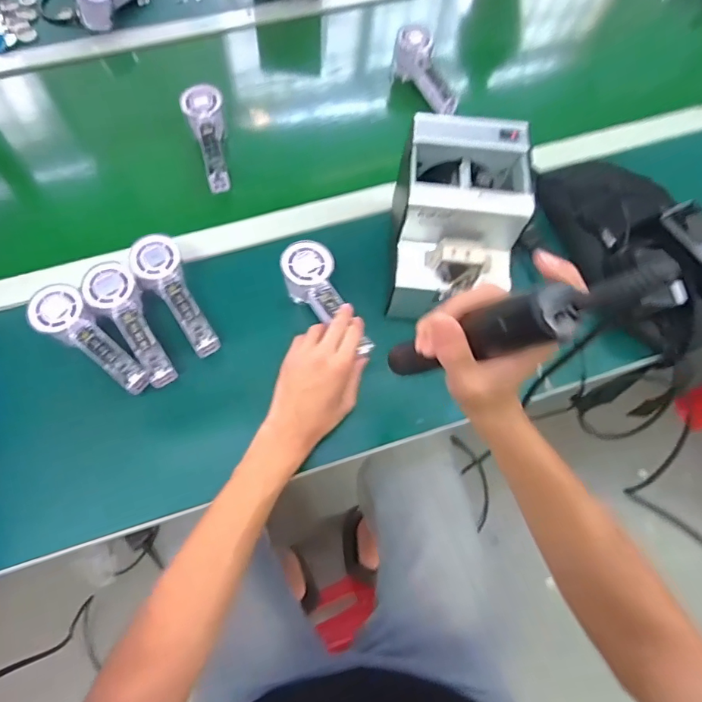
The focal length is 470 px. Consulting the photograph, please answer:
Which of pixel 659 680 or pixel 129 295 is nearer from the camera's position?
pixel 659 680

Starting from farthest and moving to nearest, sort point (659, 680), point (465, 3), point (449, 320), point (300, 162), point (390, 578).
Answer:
point (465, 3) → point (300, 162) → point (390, 578) → point (659, 680) → point (449, 320)

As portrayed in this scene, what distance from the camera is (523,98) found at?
1542mm

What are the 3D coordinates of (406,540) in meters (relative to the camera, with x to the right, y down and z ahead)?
(0.068, 0.239, 0.601)

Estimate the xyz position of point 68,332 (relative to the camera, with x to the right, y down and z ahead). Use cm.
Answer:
(-31.2, -2.0, 49.1)

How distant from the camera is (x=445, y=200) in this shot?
1.548 feet

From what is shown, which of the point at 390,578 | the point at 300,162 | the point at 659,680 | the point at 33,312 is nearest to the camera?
the point at 659,680

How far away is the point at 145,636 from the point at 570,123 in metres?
1.714

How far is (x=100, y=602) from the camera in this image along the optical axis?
107.8 cm

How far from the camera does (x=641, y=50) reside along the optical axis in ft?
3.895

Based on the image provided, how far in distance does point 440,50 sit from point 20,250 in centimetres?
145.6

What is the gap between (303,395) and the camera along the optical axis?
46.7 cm

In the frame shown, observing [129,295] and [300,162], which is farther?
[300,162]

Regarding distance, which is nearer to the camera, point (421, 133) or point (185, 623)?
point (185, 623)

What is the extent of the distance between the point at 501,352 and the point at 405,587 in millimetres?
388

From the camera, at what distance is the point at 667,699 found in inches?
13.48

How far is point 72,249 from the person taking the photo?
1.351 metres

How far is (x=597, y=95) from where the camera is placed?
137.5 centimetres

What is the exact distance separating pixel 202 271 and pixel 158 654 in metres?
0.413

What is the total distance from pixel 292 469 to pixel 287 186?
3.021 feet

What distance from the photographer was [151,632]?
0.346 metres

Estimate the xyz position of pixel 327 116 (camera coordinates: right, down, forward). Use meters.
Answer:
(-0.041, -0.383, 0.755)
